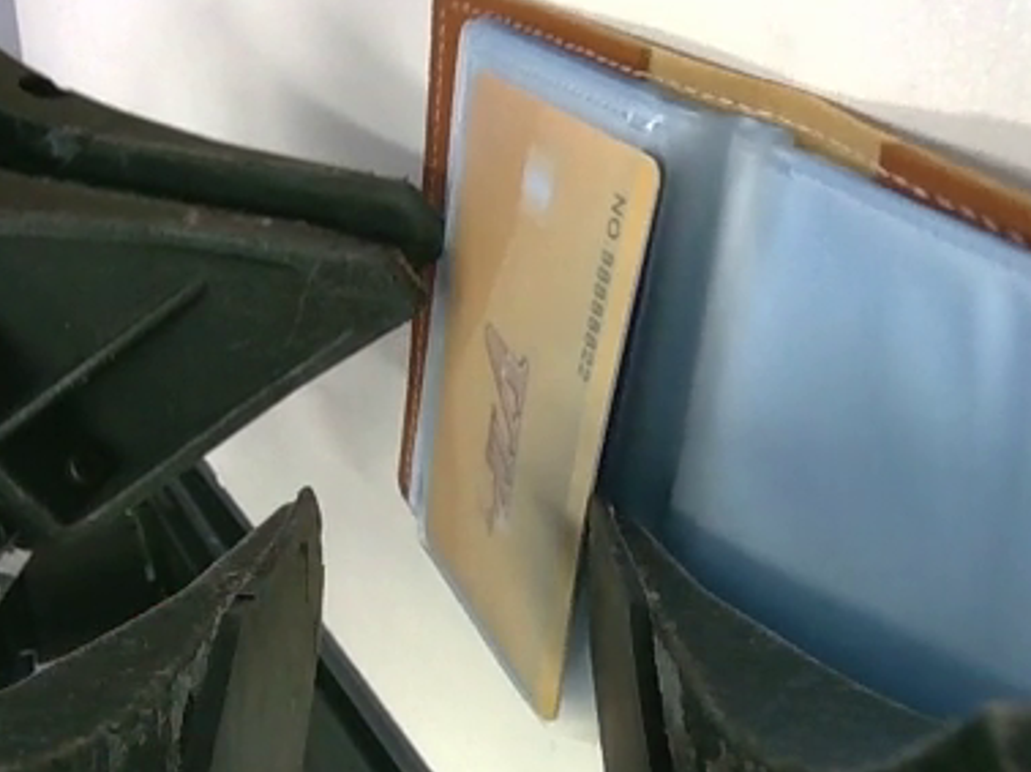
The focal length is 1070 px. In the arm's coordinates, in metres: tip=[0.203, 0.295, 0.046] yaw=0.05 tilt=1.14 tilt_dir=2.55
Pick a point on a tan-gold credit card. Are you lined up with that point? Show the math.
Tan-gold credit card: at (552, 208)
Spot straight below the gripper: (547, 508)
Offset right in the picture ≈ -0.002 m
Offset up in the picture ≈ 0.043 m
Picture right, in the arm's axes = (cos(yaw), sin(yaw)) = (cos(0.05), sin(0.05)) = (0.999, 0.050)
Picture up, in the arm's axes = (-sin(yaw), cos(yaw)) = (-0.050, 0.999)
Move = offset right · picture right + offset up · picture up = -0.002 · (0.999, 0.050) + 0.043 · (-0.050, 0.999) = (-0.004, 0.043) m
Goal = tip + move = (0.203, 0.295) + (-0.004, 0.043) = (0.199, 0.338) m
Length of the move = √((-0.004)² + 0.043²) = 0.043 m
Lined up (within 0.02 m)? 0.043 ≥ 0.02, so no
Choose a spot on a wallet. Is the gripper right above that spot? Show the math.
Wallet: at (994, 304)
Spot straight below the gripper: (547, 508)
Offset right in the picture ≈ 0.063 m
Offset up in the picture ≈ 0.041 m
Picture right, in the arm's axes = (cos(yaw), sin(yaw)) = (cos(0.05), sin(0.05)) = (0.999, 0.050)
Picture up, in the arm's axes = (-sin(yaw), cos(yaw)) = (-0.050, 0.999)
Move = offset right · picture right + offset up · picture up = 0.063 · (0.999, 0.050) + 0.041 · (-0.050, 0.999) = (0.061, 0.044) m
Goal = tip + move = (0.203, 0.295) + (0.061, 0.044) = (0.264, 0.339) m
Length of the move = √(0.061² + 0.044²) = 0.075 m
Lined up (within 0.02 m)? 0.075 ≥ 0.02, so no
